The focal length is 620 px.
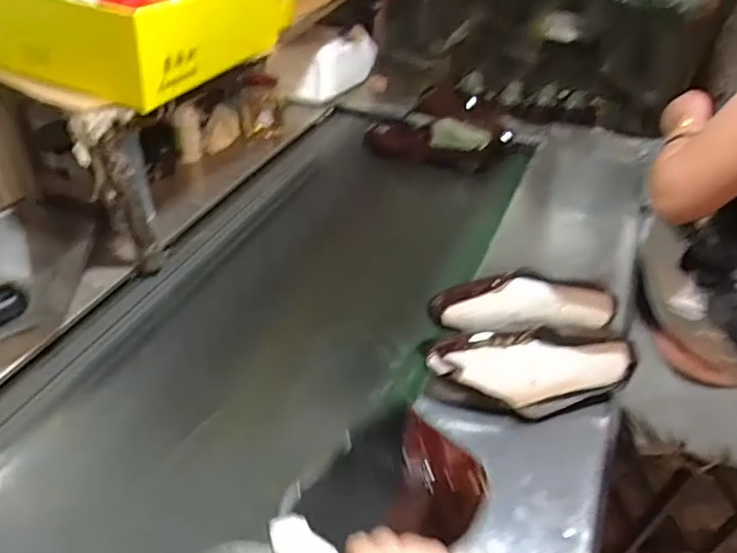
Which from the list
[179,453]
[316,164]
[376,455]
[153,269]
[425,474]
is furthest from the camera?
[316,164]

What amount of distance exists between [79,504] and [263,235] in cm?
50.7

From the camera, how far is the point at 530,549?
0.660 m

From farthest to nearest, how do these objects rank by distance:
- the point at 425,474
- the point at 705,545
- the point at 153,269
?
the point at 705,545
the point at 153,269
the point at 425,474

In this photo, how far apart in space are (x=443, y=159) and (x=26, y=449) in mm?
889

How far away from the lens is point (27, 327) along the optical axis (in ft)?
2.749

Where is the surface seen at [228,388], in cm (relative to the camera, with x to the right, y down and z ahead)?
(-18.0, 14.3, 79.7)

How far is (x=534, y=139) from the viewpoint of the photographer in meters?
1.357

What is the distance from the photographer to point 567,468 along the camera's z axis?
72.6 cm

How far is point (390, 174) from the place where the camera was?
4.088ft

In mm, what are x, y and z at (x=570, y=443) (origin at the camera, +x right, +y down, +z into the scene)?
(244, 203, 754)

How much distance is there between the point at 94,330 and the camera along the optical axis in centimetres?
85.6

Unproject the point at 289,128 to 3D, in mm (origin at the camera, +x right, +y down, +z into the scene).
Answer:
(-172, -323, 1359)

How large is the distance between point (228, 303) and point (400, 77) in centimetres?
91.7

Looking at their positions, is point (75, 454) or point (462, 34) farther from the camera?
point (462, 34)

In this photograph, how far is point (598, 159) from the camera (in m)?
1.319

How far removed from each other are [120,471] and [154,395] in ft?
0.340

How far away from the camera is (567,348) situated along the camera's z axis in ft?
2.560

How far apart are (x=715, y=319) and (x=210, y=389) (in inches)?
28.50

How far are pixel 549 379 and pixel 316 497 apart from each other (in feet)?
1.041

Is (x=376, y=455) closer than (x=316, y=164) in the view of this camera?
Yes

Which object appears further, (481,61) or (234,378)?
(481,61)

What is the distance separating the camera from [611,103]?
5.150 ft
